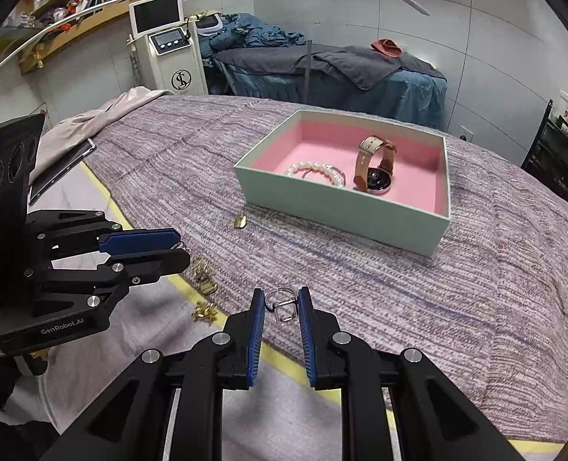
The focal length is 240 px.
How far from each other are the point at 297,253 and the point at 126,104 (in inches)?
30.73

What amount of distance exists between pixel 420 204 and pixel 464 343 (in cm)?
14.6

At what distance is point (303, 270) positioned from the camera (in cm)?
18.5

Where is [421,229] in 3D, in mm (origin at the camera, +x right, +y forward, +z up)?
(106, 157, 1)

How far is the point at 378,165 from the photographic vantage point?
0.261m

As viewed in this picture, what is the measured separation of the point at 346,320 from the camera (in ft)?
0.497

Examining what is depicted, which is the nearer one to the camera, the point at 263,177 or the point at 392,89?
the point at 263,177

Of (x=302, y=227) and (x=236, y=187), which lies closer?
(x=302, y=227)

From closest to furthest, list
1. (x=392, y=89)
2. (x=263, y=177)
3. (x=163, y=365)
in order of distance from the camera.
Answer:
(x=163, y=365), (x=263, y=177), (x=392, y=89)

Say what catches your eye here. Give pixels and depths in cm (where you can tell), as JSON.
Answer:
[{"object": "grey-purple knit blanket", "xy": [435, 302], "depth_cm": 14.6}, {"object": "tan-strap watch", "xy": [374, 165]}, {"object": "square setting", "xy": [283, 309]}, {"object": "machine", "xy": [168, 42]}, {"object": "pearl bracelet", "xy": [323, 169]}, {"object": "massage bed", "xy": [321, 69], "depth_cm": 68.1}]

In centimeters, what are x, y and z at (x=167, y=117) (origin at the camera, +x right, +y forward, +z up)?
(-27.9, 46.2, 27.3)

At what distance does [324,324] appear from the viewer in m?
0.090

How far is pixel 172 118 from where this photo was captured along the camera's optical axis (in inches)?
17.82

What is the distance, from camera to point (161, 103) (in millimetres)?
539

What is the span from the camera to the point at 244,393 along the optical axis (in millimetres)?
122

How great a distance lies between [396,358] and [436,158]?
26.0 cm

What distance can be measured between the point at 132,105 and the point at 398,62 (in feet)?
2.978

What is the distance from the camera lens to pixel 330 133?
0.962 ft
